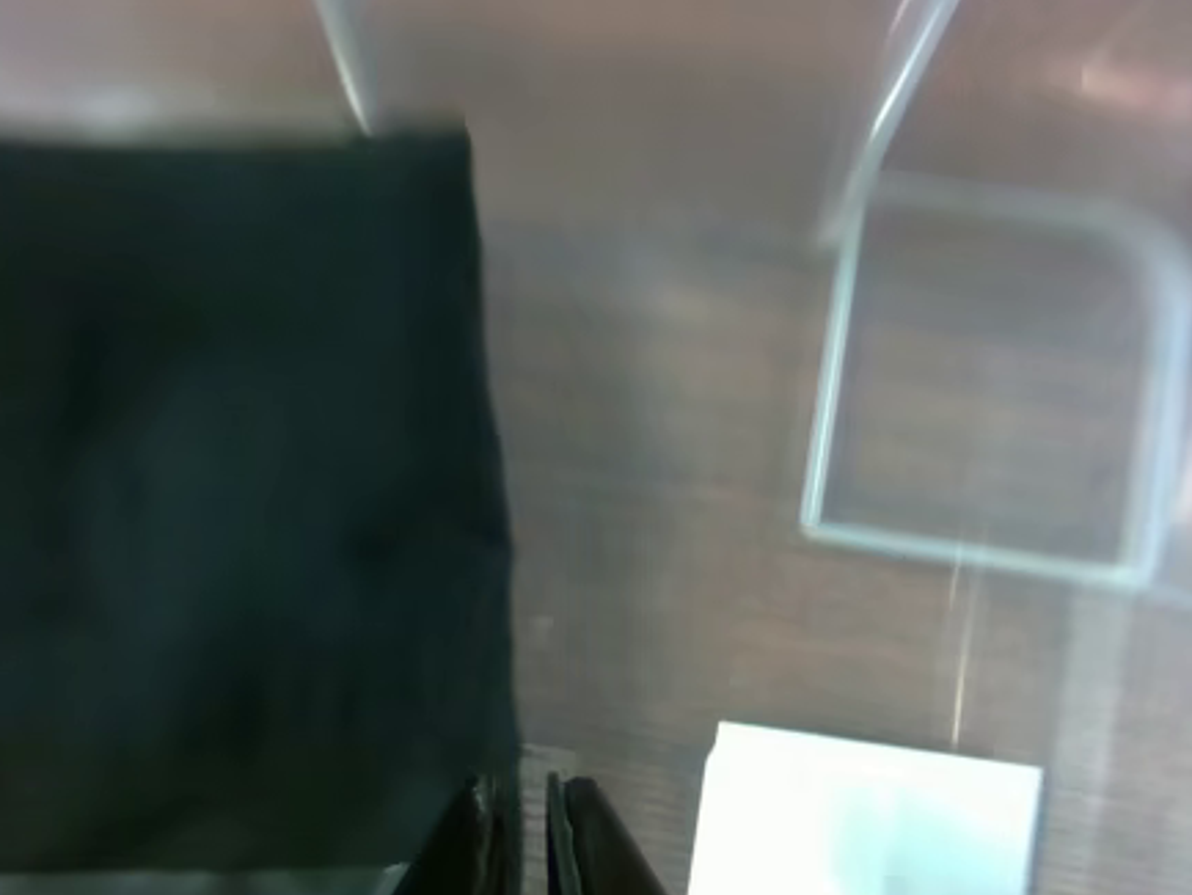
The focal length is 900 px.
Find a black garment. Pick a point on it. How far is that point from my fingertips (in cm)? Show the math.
Where the fingertips would meet: at (543, 815), depth ≈ 9.5 cm
Black garment: at (158, 535), depth ≈ 14.3 cm
Forward = object depth − fingertip depth = 14.3 − 9.5 = 4.8 cm
Right of the fingertips ≈ -6.2 cm
Down from the fingertips ≈ -2.7 cm
Straight-line distance = √(forward² + right² + down²) = √(4.8² + (-6.2)² + (-2.7)²) = 8.3 cm
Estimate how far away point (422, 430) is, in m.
0.15
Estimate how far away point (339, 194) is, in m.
0.15
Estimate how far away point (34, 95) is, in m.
0.21
